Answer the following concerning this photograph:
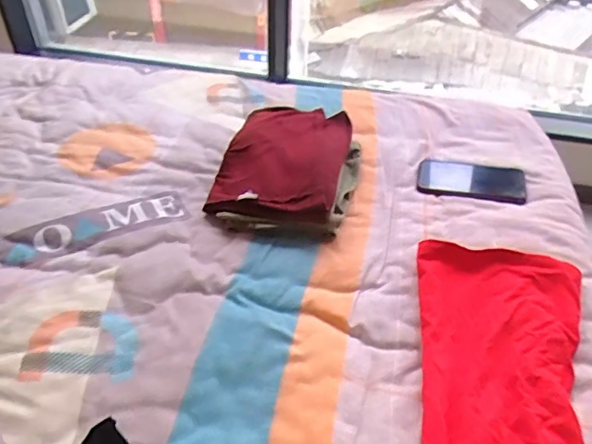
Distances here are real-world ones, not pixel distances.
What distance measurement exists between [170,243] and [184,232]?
31 mm

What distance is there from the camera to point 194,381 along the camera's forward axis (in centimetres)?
51.1

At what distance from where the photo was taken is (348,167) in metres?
0.78

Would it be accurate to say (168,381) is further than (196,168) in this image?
No

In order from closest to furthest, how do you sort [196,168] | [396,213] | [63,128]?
[396,213], [196,168], [63,128]

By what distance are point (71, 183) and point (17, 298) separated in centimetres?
24.1

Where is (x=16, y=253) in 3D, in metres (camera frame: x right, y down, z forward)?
(-0.366, 0.042, 0.656)

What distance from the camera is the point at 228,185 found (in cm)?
71.0

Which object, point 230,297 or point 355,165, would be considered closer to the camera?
point 230,297

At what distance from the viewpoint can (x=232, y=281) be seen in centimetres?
62.0

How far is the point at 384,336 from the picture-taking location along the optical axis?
57.0 centimetres

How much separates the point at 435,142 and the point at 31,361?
680mm

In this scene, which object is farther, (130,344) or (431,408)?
(130,344)

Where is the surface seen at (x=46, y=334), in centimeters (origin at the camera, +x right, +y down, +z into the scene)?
(-27.4, 12.4, 54.9)

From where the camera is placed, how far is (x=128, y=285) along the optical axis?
608 mm

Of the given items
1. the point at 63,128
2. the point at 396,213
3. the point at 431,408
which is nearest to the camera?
the point at 431,408

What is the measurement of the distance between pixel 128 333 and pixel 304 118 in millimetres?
448

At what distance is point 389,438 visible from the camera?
0.48 metres

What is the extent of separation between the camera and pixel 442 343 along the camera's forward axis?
1.763 feet

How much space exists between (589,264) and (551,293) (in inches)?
4.16

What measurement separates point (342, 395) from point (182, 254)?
11.05 inches

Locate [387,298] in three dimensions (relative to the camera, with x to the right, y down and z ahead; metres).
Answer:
(0.112, 0.094, 0.608)

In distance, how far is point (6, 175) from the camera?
791mm
